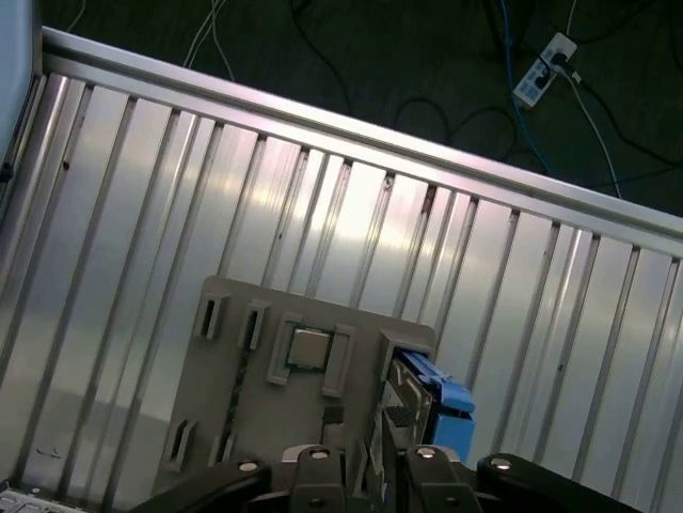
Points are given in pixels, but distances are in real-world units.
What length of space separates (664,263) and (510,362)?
17.4cm

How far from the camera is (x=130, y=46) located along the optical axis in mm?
1193

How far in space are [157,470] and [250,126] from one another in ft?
1.020

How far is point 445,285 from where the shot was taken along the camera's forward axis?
1.252 feet

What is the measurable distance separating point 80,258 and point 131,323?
2.88 inches

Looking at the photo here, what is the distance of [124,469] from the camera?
1.198 feet

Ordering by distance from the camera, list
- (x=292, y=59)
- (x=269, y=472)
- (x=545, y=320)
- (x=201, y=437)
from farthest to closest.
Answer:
(x=292, y=59) → (x=545, y=320) → (x=201, y=437) → (x=269, y=472)

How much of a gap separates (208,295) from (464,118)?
108.9cm

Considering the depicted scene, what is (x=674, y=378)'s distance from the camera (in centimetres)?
38.8

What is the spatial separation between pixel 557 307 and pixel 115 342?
398 millimetres

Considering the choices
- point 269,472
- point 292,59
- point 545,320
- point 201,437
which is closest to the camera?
point 269,472

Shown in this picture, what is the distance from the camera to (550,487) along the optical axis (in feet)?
0.324

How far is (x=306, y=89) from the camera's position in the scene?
1202 mm

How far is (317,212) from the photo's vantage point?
14.93 inches

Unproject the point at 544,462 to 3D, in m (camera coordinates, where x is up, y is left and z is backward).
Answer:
(-0.182, -0.187, -0.381)

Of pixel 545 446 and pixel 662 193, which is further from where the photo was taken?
pixel 662 193

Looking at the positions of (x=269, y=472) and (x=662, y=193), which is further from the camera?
(x=662, y=193)

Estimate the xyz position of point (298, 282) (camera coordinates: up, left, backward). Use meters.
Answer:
(-0.019, 0.036, -0.376)

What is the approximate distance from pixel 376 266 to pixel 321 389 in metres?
0.116

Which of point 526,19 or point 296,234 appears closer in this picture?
point 296,234

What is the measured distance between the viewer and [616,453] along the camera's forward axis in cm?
38.4

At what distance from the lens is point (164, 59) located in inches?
47.03

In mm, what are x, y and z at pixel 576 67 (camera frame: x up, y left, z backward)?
(572, -703, -1239)
